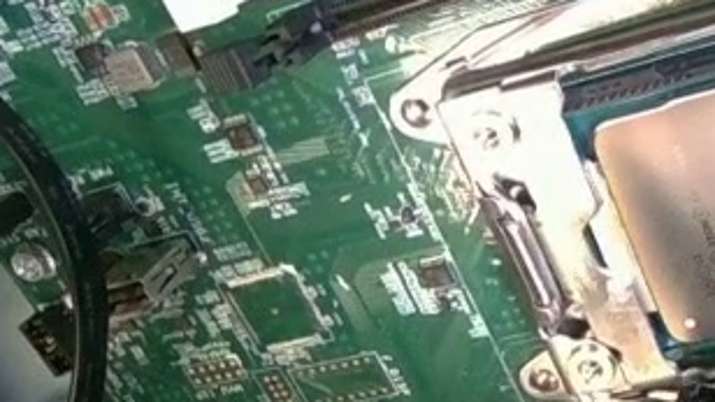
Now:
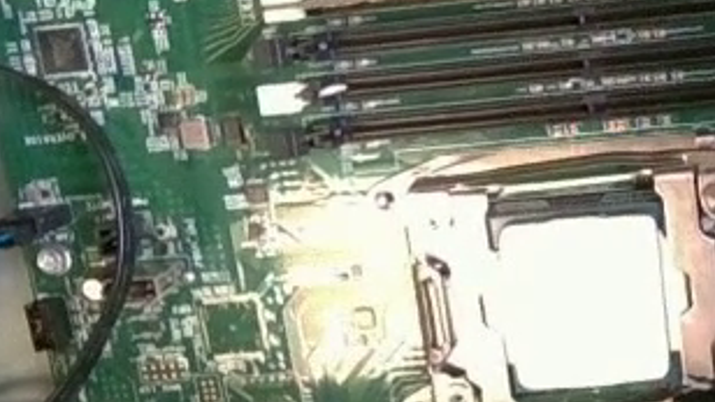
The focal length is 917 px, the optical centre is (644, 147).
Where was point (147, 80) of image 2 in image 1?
[42, 5]
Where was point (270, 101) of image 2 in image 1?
[186, 8]
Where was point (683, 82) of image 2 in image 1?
out of view
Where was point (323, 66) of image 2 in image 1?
out of view
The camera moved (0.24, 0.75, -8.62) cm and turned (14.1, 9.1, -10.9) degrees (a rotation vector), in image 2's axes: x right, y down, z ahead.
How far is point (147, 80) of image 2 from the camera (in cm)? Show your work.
In image 1: (42, 5)
Lens distortion: too large to triangulate
Estimated depth ~ 22.2 cm
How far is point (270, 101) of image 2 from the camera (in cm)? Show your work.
In image 1: (186, 8)
Lens distortion: small
Corrected for the turn = (186, 8) rotated by (-14.1, -9.1, 10.9) degrees = (15, 126)
Shift in x = 15 - 270 = -255 px
Pixels from centre = 15 - 644 = -629 px
Depth = (focal length * move right - pixels from centre * move ahead) / shift = (917 * 0.24 - (-629) * (-8.62)) / (-255) = (220.08 - 5421.98) / (-255) = -5201.9 / (-255) = 20.4 cm
